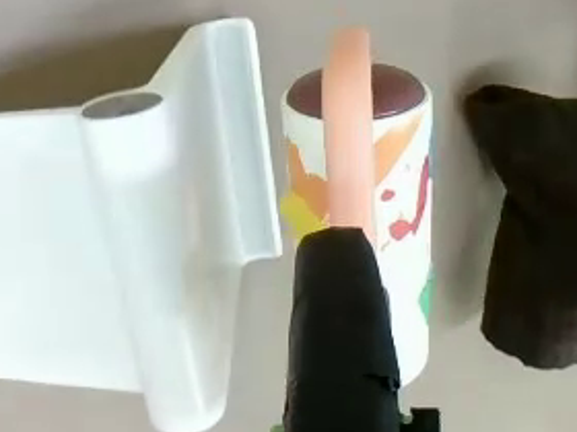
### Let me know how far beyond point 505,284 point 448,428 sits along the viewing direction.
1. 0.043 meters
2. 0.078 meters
2.

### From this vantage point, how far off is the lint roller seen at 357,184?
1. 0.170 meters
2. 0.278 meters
1.

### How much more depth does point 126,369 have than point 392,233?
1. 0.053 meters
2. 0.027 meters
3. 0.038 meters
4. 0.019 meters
1.

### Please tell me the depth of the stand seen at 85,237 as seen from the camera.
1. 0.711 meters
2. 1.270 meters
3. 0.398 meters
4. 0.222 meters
4.

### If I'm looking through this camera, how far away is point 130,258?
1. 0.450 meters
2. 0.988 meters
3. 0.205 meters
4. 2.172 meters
3.

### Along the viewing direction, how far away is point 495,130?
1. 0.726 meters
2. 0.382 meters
2.

